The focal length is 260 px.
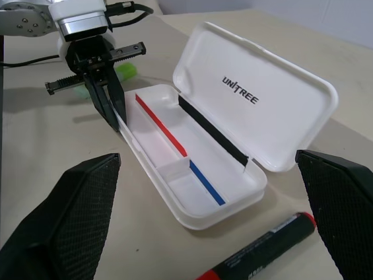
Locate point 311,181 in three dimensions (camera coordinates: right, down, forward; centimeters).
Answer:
(4.4, 1.5, 9.1)

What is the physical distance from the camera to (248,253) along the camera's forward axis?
0.177 metres

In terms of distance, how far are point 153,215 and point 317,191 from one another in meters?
0.148

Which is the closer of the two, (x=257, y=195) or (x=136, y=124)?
(x=257, y=195)

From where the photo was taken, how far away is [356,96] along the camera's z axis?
1.309 ft

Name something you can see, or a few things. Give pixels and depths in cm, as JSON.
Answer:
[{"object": "green highlighter", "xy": [127, 69], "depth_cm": 40.0}]

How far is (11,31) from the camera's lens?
0.999ft

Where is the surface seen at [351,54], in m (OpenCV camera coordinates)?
(0.355, -0.184, 0.549)

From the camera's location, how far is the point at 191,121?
0.303 m

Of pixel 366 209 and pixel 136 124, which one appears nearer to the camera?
pixel 366 209

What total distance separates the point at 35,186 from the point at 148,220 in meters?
0.109

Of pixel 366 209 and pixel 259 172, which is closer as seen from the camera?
pixel 366 209

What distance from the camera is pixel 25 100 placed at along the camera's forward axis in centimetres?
34.0

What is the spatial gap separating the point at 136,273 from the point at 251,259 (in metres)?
0.077

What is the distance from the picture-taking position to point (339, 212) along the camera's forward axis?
74mm

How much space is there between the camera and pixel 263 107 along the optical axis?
25.1 centimetres

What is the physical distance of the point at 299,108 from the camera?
0.223m

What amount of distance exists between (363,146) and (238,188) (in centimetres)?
18.0
